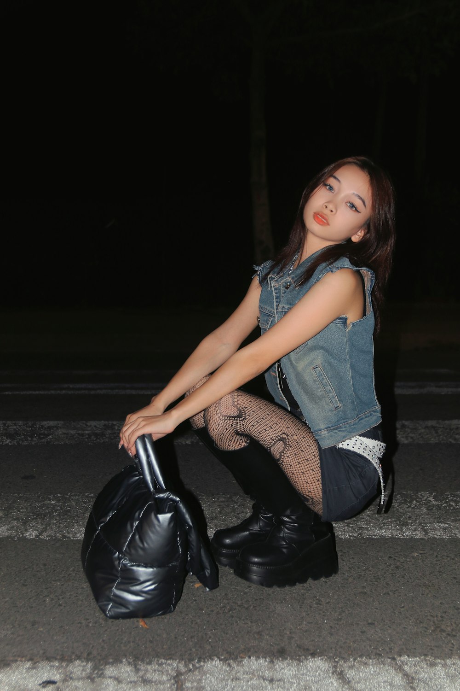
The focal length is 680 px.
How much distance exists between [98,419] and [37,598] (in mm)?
2696

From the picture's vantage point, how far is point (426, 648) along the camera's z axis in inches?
91.0

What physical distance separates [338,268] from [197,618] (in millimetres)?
1363

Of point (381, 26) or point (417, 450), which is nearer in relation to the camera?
point (417, 450)

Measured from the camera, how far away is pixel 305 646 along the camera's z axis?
2316mm

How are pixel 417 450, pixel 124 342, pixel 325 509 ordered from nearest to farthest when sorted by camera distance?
1. pixel 325 509
2. pixel 417 450
3. pixel 124 342

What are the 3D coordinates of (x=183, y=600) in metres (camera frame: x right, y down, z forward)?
(-0.18, 0.97, 2.61)

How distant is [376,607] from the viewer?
258cm

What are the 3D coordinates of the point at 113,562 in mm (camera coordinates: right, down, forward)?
(-401, 746, 2357)

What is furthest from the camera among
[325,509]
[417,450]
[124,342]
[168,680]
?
[124,342]

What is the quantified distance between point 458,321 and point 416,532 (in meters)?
8.67

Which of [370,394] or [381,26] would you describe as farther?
[381,26]

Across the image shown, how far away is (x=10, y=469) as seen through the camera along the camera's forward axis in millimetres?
4109

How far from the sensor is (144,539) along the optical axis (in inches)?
90.4

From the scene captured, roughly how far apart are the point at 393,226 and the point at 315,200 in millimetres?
313

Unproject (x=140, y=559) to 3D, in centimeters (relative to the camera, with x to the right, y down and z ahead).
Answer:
(-30, 72, 232)

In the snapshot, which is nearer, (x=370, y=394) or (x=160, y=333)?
(x=370, y=394)

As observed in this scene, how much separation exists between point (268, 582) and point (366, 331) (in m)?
1.05

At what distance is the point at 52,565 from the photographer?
288 centimetres

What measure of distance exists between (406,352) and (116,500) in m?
7.11

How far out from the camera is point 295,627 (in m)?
2.42

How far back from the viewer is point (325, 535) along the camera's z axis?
2770 millimetres

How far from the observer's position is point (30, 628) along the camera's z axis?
2.41 m
